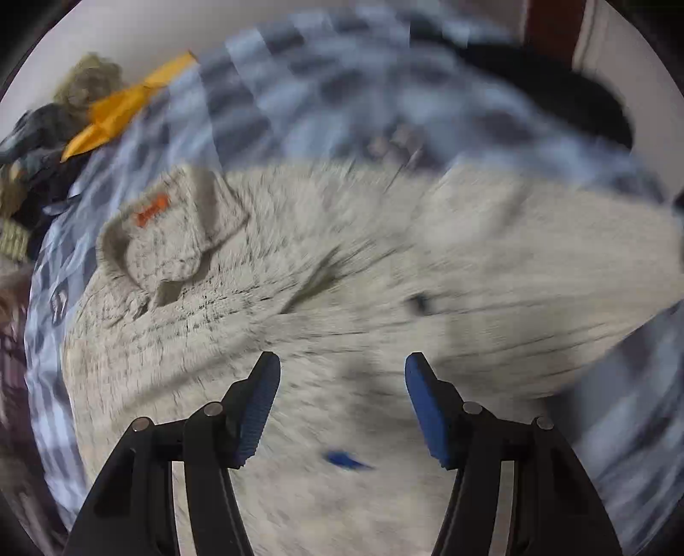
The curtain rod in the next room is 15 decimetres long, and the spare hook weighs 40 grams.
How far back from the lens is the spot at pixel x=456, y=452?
Somewhere near 63 millimetres.
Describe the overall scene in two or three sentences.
A cream long-sleeved garment is spread out on a blue and grey cloth, with an open two-fingered gripper reaching in from the bottom of the view. There is a small orange tag at its collar and a small blue mark or piece near the gripper. Other items, including something yellow-orange and something black, lie around the edges.
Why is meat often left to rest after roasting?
So it keeps more of its juices
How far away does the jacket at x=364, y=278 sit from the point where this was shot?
Maybe 163 millimetres.
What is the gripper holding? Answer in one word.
Nothing
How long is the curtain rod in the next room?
The curtain rod is 15 decimetres long.
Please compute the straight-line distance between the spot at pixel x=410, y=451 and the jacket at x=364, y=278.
Around 108 millimetres.
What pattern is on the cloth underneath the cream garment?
A checked or plaid pattern
